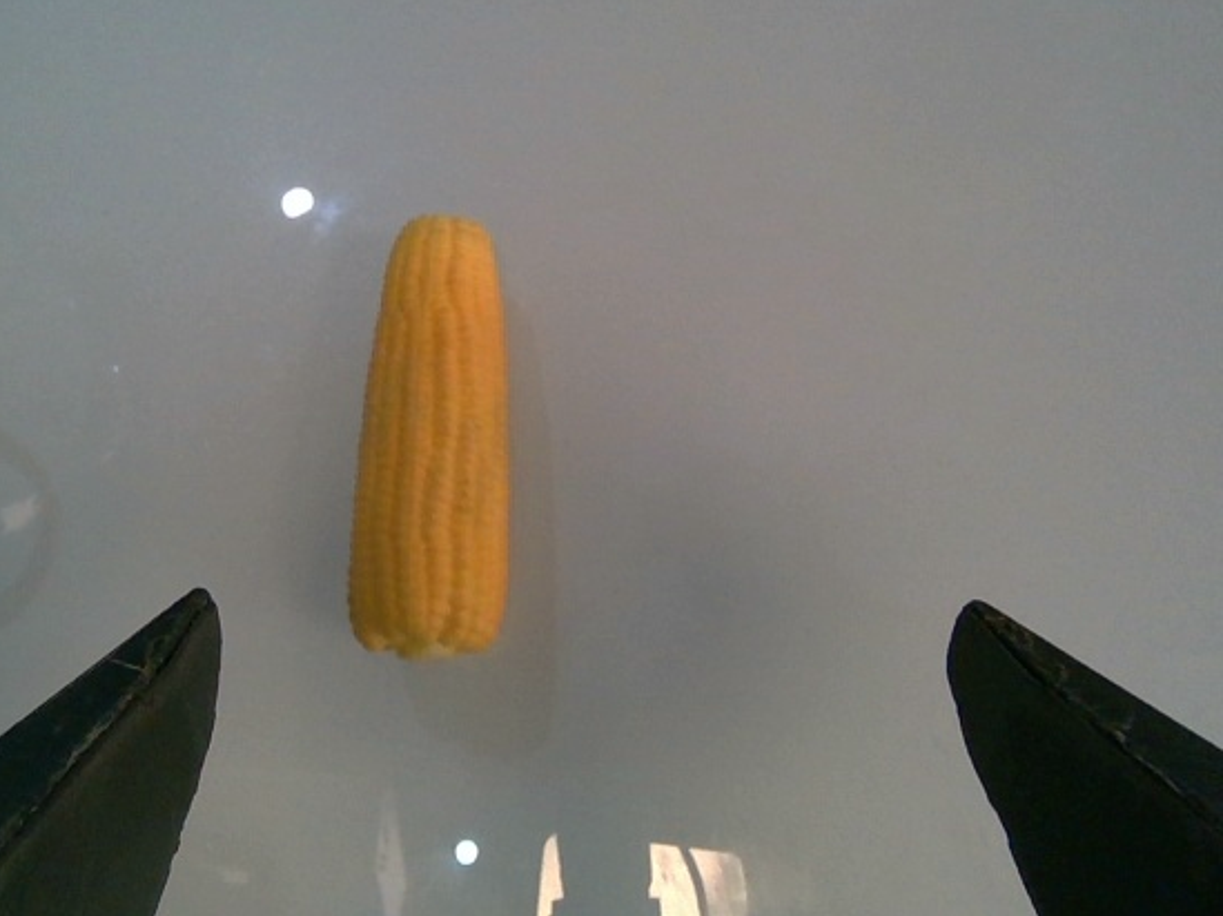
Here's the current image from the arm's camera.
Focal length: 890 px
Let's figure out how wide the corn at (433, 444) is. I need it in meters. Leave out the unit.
0.047
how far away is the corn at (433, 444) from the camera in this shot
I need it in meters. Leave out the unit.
0.270
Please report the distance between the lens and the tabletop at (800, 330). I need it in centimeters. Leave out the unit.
33.9
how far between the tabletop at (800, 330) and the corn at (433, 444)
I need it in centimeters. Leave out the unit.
15.7
